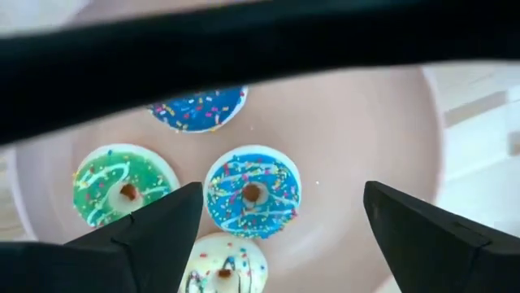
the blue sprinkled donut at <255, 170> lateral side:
left
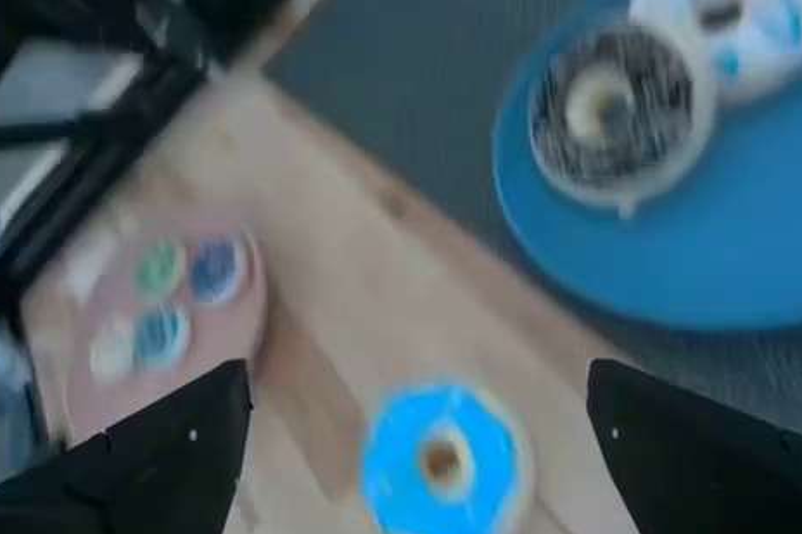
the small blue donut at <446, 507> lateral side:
right
